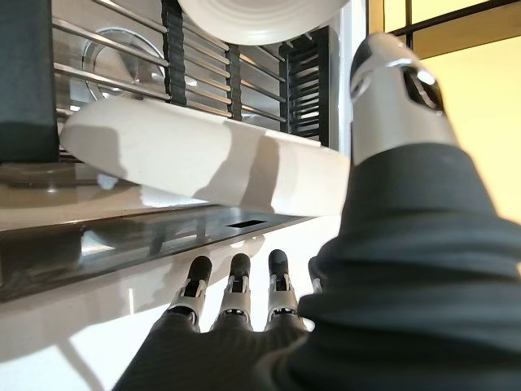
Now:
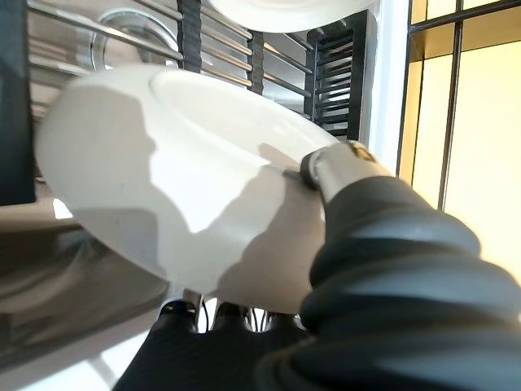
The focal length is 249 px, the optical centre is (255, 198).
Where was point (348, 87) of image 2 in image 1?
[317, 92]
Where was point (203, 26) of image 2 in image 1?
[186, 39]
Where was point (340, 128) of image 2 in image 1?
[313, 128]
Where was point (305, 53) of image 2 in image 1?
[278, 64]
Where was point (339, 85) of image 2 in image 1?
[309, 91]
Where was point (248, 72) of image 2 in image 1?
[227, 78]
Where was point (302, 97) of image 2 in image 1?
[278, 102]
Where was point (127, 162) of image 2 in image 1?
[132, 126]
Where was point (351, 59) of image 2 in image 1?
[318, 68]
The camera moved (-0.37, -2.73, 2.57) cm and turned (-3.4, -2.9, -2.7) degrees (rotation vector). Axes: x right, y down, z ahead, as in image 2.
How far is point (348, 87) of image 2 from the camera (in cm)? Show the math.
In image 1: (317, 92)
Lens distortion: small
Without the rotation = (317, 92) rotated by (3.4, 2.9, 2.7) degrees = (338, 76)
Disparity in y = 76 - 87 = -11 px
Pixels from centre = 76 - 198 = -122 px
Depth = (focal length * move down - pixels from centre * move ahead) / disparity = (249 * (-2.73) - (-122) * 2.57) / (-11) = (-679.77 - (-313.54)) / (-11) = -366.23 / (-11) = 33.3 cm
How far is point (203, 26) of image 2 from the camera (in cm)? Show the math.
In image 1: (186, 39)
Lens distortion: small
Without the rotation = (186, 39) rotated by (3.4, 2.9, 2.7) degrees = (205, 17)
Disparity in y = 17 - 26 = -9 px, too small to triangulate
Depth by eye ~ 22.6 cm
